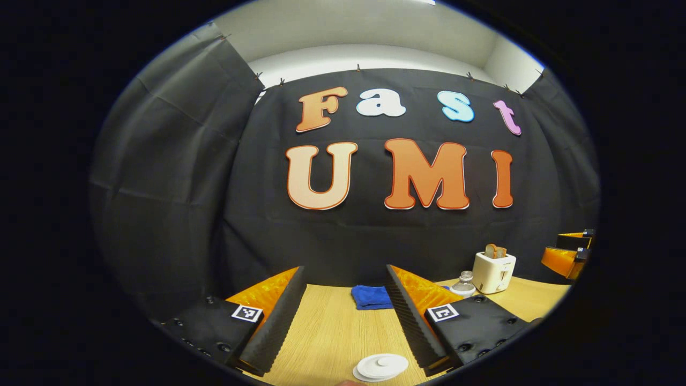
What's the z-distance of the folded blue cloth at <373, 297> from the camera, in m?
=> 0.508 meters
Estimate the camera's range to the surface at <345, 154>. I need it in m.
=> 0.700 meters
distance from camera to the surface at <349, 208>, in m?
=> 0.673 meters
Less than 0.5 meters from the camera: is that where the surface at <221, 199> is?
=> no
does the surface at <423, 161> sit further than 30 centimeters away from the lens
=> yes
